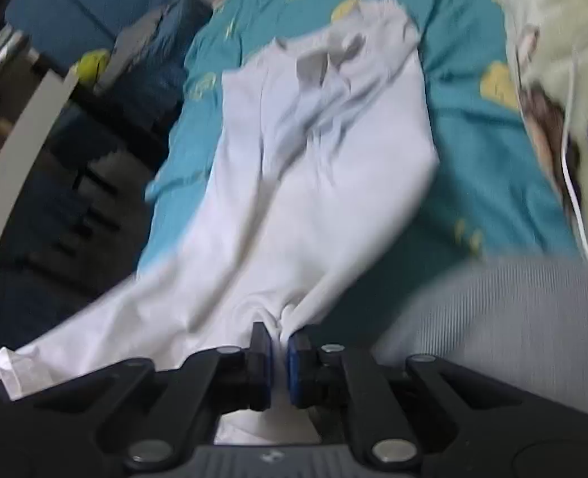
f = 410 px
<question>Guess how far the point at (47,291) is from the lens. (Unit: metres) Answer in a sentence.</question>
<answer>From where the picture was taken, the point at (47,291) is about 1.217 metres away.</answer>
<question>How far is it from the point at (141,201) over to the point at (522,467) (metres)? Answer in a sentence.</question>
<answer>Between the point at (141,201) and the point at (522,467), the distance is 1.692 metres.</answer>
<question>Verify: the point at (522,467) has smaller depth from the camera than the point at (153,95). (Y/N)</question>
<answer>Y</answer>
